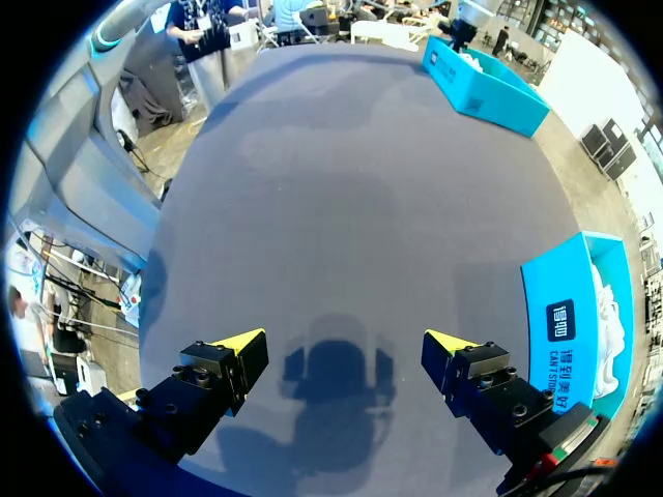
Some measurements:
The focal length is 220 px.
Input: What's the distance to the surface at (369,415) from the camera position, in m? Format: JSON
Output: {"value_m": 0.211}
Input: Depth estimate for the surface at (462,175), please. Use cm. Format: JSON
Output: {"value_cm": 33.7}
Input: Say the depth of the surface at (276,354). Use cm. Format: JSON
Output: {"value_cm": 23.4}
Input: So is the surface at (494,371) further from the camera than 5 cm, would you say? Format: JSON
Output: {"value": true}
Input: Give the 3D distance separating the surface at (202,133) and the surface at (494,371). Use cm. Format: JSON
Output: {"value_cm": 60.6}
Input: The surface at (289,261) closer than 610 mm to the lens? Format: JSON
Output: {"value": true}
